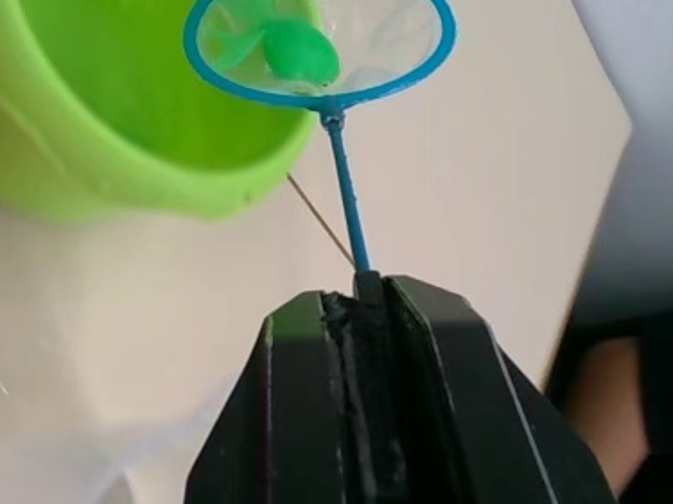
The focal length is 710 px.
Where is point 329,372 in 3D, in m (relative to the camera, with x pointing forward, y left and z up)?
(0.068, 0.001, -0.012)

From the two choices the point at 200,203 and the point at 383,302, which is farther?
the point at 200,203

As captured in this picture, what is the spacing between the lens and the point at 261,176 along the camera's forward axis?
0.716 ft

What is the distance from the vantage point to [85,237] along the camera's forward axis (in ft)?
0.84

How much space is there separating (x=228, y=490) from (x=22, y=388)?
0.20m

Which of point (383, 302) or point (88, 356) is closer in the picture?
point (383, 302)

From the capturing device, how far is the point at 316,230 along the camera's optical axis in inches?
13.85

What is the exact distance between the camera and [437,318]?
7.4 cm

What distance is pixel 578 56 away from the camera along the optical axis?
2.096ft

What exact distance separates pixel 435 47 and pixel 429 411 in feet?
0.52

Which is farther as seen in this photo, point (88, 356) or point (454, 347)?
point (88, 356)

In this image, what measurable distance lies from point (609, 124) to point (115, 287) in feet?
1.82

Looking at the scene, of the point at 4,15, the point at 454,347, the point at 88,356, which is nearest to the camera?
the point at 454,347

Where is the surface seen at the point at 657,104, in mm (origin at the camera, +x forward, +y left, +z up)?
(716, -320, 146)

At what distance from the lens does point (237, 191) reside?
212 mm

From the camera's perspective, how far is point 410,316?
77mm

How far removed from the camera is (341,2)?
197 millimetres

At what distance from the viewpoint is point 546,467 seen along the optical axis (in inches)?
2.38

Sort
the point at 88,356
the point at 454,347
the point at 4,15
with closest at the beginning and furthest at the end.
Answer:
the point at 454,347, the point at 4,15, the point at 88,356

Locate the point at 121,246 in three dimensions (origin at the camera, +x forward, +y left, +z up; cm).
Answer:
(26.8, 8.3, 0.2)

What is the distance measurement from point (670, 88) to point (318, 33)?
1.983 ft
